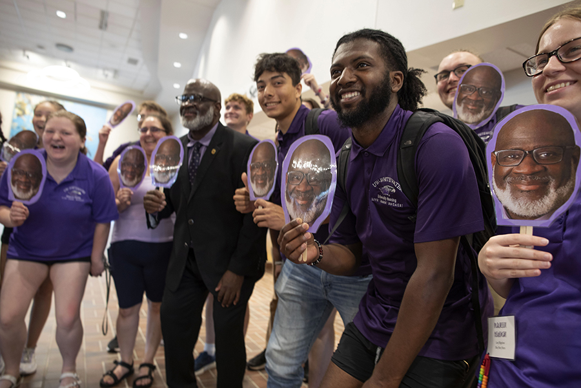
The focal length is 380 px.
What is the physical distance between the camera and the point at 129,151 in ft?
8.27

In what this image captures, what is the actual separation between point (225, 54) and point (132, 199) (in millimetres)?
5367

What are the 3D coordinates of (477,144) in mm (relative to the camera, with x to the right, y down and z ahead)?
(582, -154, 1182)

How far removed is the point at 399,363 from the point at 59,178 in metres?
2.26

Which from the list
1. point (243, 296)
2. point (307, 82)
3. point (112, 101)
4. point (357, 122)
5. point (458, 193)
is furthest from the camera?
point (112, 101)

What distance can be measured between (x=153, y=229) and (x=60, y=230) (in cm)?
55

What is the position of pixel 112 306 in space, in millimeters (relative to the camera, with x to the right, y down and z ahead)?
(-2095, 1315, 4457)

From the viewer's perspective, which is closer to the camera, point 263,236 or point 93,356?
point 263,236

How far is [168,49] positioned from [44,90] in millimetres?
5872

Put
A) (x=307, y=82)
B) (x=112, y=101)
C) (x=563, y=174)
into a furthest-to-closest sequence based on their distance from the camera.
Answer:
1. (x=112, y=101)
2. (x=307, y=82)
3. (x=563, y=174)

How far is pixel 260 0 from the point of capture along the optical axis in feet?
19.4

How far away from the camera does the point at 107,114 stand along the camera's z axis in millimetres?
13891

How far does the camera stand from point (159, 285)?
104 inches

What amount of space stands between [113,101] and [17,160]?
12.7 meters

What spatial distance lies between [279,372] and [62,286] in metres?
1.46

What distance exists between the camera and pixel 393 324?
121 centimetres

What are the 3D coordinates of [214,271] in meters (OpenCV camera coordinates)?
(-0.41, 0.42, 2.05)

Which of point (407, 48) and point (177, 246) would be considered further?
point (407, 48)

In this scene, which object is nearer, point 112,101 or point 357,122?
point 357,122

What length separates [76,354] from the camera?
7.68 ft

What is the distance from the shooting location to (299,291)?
1756 millimetres

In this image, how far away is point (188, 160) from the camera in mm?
2283

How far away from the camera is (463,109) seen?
1.83 m
